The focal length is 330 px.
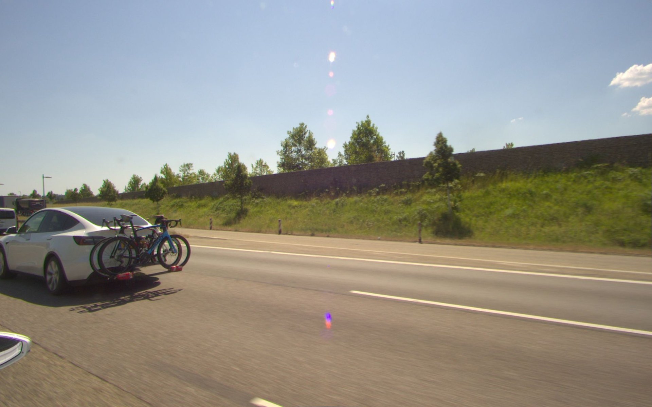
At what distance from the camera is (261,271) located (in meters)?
8.47

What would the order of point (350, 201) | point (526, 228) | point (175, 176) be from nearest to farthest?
point (526, 228) → point (350, 201) → point (175, 176)

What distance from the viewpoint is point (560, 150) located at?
838 inches

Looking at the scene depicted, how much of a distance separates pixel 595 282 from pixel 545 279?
37.6 inches

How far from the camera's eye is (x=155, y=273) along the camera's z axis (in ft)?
18.3

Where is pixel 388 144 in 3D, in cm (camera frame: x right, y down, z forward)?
(785, -780, 4174)

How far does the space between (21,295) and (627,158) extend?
1062 inches

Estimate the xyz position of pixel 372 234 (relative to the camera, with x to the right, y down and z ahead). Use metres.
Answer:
(2.84, 1.51, 20.74)

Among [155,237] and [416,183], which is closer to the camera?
[155,237]

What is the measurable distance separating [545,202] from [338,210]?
14.6 meters

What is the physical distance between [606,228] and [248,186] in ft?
98.7

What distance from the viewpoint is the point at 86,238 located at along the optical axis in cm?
568

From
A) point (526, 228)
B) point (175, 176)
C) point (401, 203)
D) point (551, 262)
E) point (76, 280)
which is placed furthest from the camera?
point (175, 176)

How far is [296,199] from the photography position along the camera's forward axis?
33.3 metres

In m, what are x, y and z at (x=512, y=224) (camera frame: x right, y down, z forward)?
(10.51, 0.77, 18.82)

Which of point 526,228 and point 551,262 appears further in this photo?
point 526,228

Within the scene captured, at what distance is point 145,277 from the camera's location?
5.37 meters

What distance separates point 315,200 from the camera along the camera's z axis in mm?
31106

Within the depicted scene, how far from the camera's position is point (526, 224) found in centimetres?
1832

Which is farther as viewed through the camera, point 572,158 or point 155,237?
point 572,158

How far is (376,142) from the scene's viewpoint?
129 ft

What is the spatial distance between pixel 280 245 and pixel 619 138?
20.6 metres

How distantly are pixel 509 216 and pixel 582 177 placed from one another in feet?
16.3
